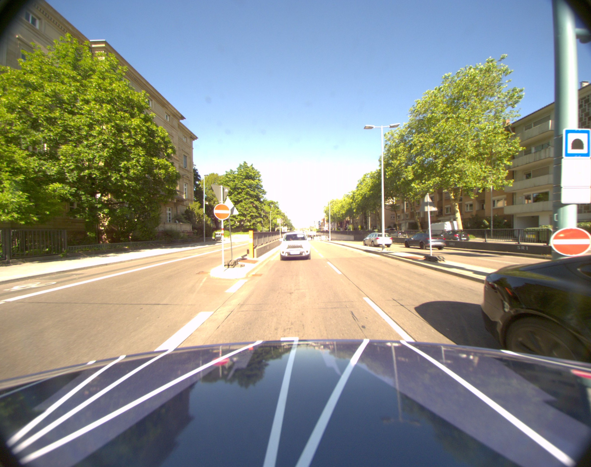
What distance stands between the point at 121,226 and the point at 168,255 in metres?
4.84

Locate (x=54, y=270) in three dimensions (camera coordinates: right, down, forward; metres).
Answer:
(-9.90, 1.41, 8.47)

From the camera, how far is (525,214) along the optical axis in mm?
26160

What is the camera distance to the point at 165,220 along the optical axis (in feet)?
78.1

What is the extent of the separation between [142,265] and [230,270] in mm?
5339

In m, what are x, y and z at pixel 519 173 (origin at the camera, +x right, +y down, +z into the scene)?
(27.63, -7.65, 25.68)

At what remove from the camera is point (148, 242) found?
694 inches

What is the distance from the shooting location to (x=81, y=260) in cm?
1101

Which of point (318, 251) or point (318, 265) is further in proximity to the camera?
point (318, 251)

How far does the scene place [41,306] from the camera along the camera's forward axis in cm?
482

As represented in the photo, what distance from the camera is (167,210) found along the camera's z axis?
79.8 feet

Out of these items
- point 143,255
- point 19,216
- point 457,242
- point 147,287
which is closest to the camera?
point 147,287

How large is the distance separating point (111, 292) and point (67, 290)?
4.92 feet

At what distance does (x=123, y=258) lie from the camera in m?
12.1

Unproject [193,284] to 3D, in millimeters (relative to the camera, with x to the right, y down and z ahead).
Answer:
(-3460, 1609, 6930)

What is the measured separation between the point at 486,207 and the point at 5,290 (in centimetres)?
4415

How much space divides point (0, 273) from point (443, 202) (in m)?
51.1

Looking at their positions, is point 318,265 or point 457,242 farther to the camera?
point 457,242

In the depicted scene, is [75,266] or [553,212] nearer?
[75,266]

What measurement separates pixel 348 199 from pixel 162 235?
58.3 metres

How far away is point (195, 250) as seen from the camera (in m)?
17.8

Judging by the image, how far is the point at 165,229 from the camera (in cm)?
2041

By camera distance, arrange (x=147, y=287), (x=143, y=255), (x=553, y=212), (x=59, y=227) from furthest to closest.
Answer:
(x=553, y=212) > (x=59, y=227) > (x=143, y=255) > (x=147, y=287)
